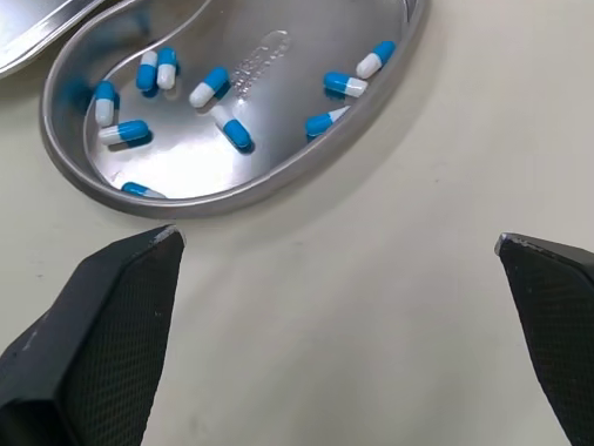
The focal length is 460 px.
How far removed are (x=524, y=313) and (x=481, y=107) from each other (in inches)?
4.66

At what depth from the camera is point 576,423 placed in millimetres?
74

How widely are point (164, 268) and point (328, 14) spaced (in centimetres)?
16.4

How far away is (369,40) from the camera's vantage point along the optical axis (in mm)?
200

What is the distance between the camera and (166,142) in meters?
0.192

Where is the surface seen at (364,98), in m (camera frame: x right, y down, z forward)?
(0.025, -0.046, 0.165)

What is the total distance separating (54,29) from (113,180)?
0.225ft

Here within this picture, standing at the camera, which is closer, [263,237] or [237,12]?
[263,237]

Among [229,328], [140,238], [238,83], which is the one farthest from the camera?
[238,83]

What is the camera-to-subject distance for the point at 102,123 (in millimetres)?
192

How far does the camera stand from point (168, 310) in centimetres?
9.1

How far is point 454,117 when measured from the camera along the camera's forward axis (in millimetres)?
185

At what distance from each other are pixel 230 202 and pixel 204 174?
2.8cm

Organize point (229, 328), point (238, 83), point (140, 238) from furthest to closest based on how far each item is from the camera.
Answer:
point (238, 83) > point (229, 328) > point (140, 238)

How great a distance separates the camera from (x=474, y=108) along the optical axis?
0.186 meters

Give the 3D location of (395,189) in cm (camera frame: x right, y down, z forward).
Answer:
(3.8, -1.3, 17.5)

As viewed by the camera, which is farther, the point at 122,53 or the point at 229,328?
the point at 122,53

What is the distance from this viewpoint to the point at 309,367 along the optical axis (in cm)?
15.3

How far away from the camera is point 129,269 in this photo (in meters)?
0.073

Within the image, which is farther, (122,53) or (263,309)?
(122,53)

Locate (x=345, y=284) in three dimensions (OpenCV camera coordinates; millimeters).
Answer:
(17, 22, 164)

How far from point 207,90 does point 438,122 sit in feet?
0.320

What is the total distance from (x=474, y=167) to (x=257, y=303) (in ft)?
0.326
